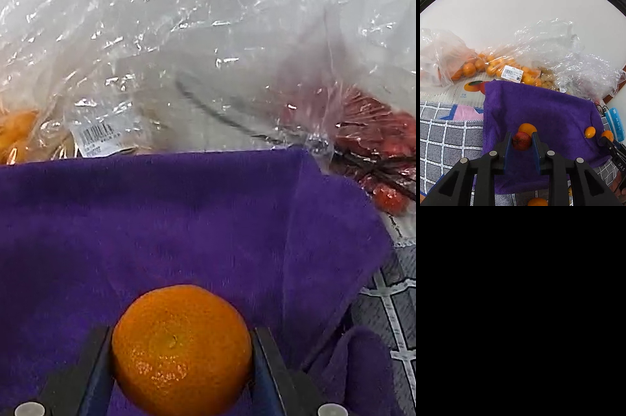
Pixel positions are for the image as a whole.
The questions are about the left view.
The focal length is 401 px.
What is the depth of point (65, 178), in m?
0.250
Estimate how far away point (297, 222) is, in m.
0.207
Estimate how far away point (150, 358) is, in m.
0.098
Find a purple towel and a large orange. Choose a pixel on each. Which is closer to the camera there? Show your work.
Purple towel: at (57, 249), depth ≈ 23.8 cm
Large orange: at (182, 354), depth ≈ 9.8 cm
Depths: 9.8 < 23.8
Closer: large orange
